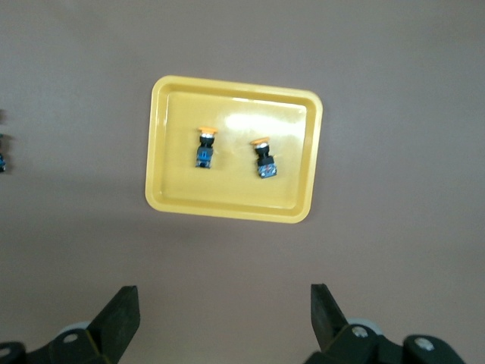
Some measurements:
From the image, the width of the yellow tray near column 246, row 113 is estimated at 330 mm.
